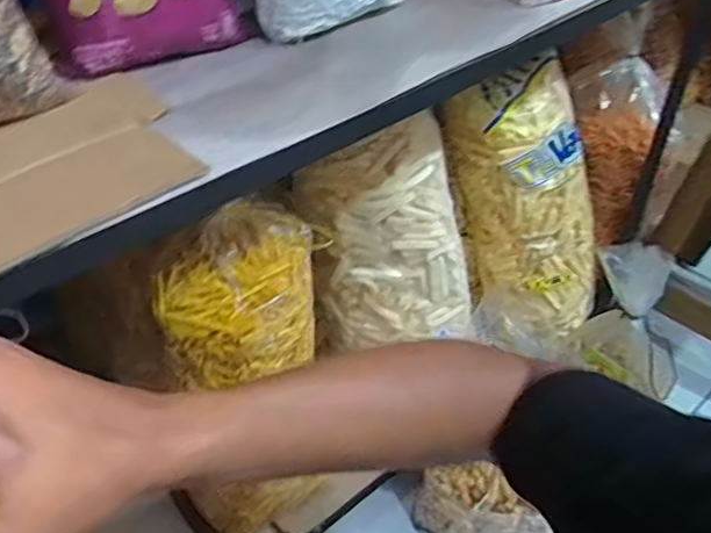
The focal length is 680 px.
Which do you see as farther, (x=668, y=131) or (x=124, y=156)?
(x=668, y=131)

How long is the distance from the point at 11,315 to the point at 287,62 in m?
0.401

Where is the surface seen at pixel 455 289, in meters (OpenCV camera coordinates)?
(0.163, 0.038, 1.117)

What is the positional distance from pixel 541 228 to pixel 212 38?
2.197 feet

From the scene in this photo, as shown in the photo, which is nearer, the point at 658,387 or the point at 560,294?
the point at 658,387

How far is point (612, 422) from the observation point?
41.0 cm

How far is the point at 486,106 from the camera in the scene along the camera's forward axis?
1.057m

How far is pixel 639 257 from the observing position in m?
1.016

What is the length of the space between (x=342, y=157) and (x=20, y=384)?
702 mm

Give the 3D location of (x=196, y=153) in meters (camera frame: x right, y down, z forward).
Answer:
(-0.139, -0.099, 0.590)

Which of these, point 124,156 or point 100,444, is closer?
point 100,444

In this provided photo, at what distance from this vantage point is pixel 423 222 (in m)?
1.014

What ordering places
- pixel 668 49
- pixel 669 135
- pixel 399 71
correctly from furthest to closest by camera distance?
1. pixel 668 49
2. pixel 669 135
3. pixel 399 71

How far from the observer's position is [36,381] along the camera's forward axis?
0.283 meters

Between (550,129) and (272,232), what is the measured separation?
0.533 m

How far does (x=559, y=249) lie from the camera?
120.9 centimetres

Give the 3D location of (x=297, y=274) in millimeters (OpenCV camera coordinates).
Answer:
(-69, 10, 813)

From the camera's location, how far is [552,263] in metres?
1.216

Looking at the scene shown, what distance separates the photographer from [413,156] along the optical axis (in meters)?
0.969

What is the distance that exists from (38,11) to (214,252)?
322 mm

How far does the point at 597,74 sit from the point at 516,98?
0.877ft

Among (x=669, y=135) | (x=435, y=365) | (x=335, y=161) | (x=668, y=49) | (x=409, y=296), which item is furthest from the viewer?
(x=668, y=49)

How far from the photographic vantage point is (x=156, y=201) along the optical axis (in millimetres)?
545
